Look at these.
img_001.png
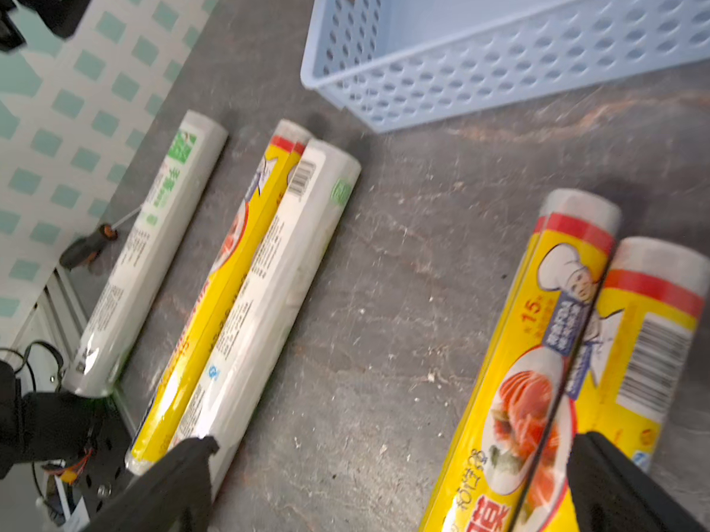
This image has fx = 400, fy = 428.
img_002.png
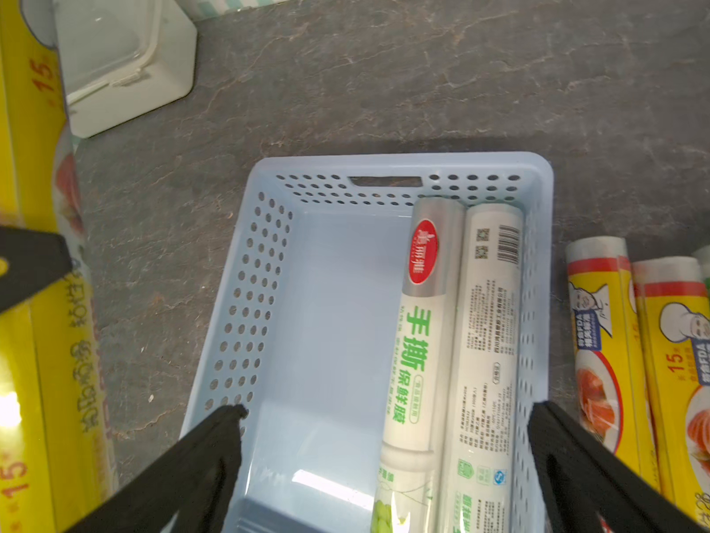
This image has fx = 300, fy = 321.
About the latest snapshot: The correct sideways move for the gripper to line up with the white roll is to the right.
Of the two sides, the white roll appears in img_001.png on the left.
